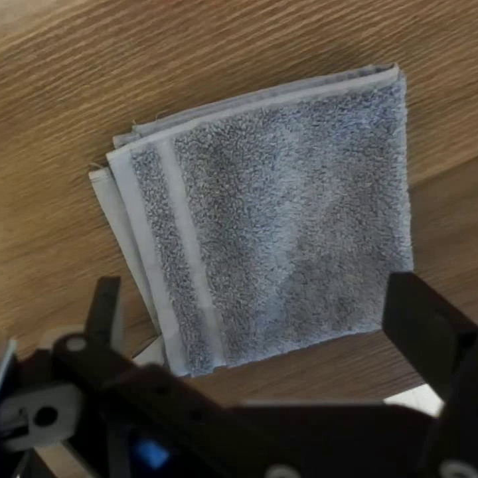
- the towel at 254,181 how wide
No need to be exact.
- 17cm
